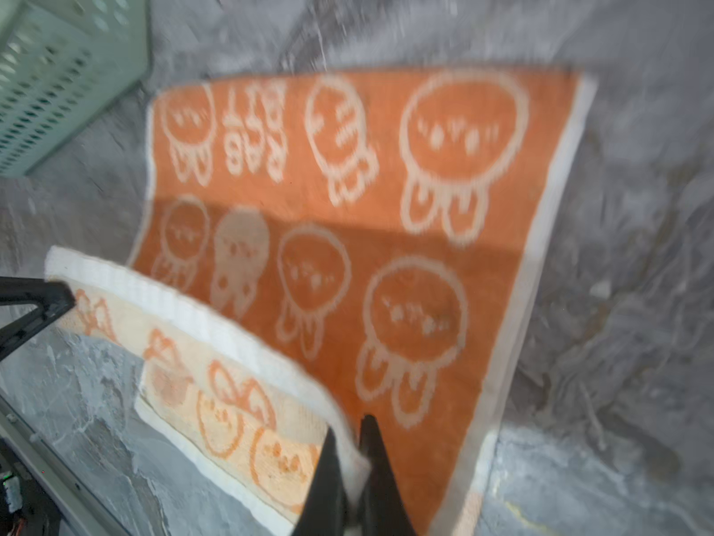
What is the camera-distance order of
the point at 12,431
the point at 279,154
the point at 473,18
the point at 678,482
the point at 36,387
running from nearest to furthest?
the point at 678,482 → the point at 473,18 → the point at 279,154 → the point at 36,387 → the point at 12,431

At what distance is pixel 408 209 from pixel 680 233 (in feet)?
0.310

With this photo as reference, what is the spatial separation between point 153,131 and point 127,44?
0.074m

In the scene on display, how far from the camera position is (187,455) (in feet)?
0.692

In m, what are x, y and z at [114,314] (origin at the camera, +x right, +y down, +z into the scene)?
(-0.131, 0.024, 0.160)

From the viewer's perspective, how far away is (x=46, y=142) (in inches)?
12.00

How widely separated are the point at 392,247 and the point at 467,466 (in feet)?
0.311

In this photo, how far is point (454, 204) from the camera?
0.432 feet

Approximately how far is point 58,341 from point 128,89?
0.265 meters

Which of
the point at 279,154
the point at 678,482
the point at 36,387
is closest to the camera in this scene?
the point at 678,482

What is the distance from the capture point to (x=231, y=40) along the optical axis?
20.5 centimetres

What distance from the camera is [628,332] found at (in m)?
0.109

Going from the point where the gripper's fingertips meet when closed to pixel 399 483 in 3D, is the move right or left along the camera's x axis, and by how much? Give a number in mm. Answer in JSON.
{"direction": "right", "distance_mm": 22}

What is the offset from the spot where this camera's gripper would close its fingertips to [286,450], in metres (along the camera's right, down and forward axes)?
(-0.037, 0.047, 0.075)

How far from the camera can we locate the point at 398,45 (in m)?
0.149

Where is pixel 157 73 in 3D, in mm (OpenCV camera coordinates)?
(-167, -153, 245)

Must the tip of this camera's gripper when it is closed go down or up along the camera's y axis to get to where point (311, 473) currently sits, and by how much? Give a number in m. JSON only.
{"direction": "down", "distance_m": 0.054}

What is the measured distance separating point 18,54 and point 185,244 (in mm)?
169

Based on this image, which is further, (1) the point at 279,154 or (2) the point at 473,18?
(1) the point at 279,154

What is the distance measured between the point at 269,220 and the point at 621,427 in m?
0.182

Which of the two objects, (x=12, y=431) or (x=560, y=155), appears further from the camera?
(x=12, y=431)

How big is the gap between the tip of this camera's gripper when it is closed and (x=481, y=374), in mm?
64

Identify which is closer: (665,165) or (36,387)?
(665,165)

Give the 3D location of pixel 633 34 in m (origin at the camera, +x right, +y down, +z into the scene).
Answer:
(0.100, -0.079, 0.109)

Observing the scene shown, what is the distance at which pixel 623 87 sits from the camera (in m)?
0.110

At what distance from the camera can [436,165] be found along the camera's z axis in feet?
0.443

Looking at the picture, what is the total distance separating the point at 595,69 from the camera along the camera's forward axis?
4.48 inches
